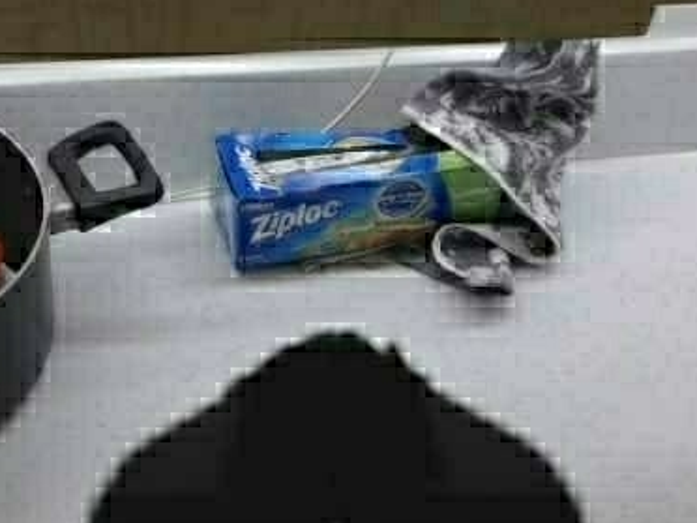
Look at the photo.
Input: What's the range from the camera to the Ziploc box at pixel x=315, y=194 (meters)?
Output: From the viewpoint of this photo, the Ziploc box at pixel x=315, y=194 is 0.765 meters away.
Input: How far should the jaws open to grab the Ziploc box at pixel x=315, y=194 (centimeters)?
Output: The width of the Ziploc box at pixel x=315, y=194 is 7.7 centimeters.
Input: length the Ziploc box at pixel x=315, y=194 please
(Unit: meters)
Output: In real life, the Ziploc box at pixel x=315, y=194 is about 0.186 meters long.
